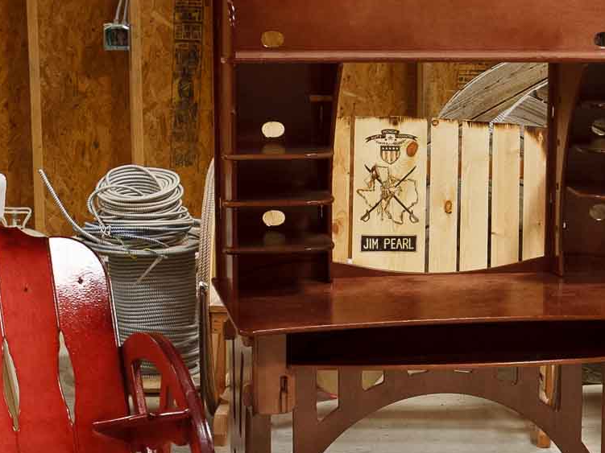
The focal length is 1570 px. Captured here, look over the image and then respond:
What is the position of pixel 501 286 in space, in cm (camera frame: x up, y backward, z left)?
(-17, -444, -56)

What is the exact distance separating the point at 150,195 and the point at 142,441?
3.02 meters

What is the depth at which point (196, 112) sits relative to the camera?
327 inches

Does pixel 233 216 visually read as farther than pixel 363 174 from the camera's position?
No

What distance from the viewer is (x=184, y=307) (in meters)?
6.95

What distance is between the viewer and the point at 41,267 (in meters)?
4.08

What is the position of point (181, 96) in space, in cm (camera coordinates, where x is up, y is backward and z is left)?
(67, -829, 62)

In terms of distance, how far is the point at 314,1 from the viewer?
4157 millimetres

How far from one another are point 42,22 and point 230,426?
4130mm

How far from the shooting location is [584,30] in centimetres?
430

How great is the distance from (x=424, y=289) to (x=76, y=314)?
3.20 feet

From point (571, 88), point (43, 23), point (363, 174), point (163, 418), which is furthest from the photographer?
point (43, 23)

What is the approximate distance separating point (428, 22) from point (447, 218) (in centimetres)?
191

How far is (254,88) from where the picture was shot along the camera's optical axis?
4.21 m

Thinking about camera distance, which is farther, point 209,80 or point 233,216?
point 209,80

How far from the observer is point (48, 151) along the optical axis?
326 inches

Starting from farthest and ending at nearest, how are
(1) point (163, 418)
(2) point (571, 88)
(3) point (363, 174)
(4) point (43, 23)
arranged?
1. (4) point (43, 23)
2. (3) point (363, 174)
3. (2) point (571, 88)
4. (1) point (163, 418)

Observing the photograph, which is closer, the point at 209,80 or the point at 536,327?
the point at 536,327

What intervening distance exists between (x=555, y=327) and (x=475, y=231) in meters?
1.76

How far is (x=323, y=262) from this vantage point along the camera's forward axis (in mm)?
4492

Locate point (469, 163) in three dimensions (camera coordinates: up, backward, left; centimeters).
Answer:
(24, -601, -64)

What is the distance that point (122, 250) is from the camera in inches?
267

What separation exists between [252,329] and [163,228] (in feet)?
9.95
